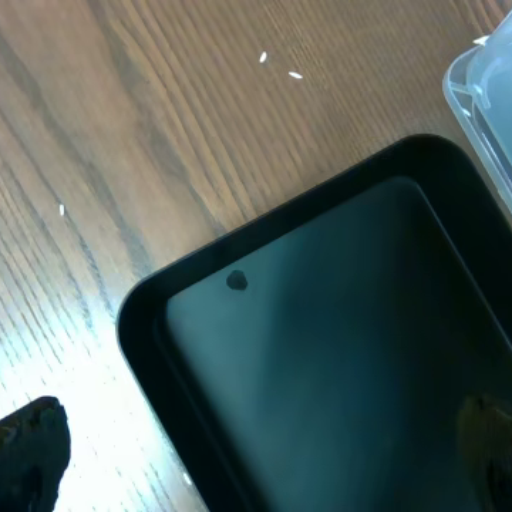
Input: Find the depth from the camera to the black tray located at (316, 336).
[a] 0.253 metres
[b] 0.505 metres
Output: a
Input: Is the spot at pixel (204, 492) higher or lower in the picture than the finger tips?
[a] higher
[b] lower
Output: b
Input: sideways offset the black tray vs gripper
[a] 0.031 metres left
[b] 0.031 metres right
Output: b
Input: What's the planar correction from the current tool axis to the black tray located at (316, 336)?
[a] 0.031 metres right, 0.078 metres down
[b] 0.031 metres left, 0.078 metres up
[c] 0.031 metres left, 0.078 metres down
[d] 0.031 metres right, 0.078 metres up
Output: a
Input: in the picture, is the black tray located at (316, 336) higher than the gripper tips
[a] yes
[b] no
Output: a
